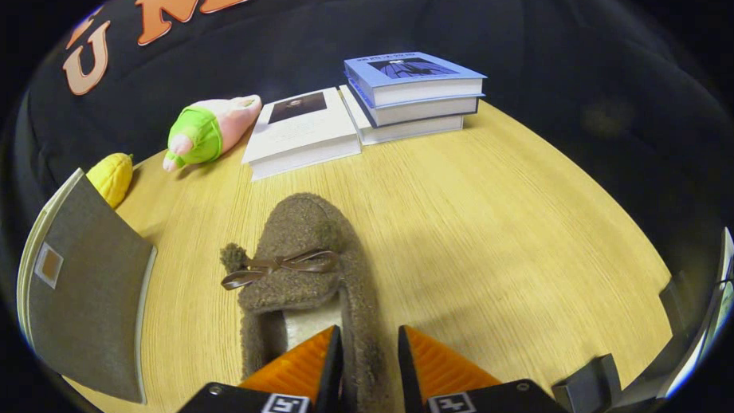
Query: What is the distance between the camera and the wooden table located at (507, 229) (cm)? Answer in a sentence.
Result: The camera is separated from the wooden table located at (507, 229) by 21.9 centimetres.
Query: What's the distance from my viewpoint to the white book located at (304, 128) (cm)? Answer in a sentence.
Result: The white book located at (304, 128) has a depth from the camera of 36.2 centimetres.
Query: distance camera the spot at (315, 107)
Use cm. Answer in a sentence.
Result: The estimated depth of the spot at (315, 107) from the camera is 42.3 centimetres.
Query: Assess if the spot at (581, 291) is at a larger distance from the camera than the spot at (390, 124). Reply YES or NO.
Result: NO
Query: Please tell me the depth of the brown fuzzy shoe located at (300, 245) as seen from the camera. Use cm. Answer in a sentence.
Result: The camera sees the brown fuzzy shoe located at (300, 245) at a depth of 15.9 centimetres.
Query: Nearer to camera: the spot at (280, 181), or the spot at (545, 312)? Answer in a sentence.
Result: Of the two, the spot at (280, 181) and the spot at (545, 312), the one nearest the camera is the spot at (545, 312).
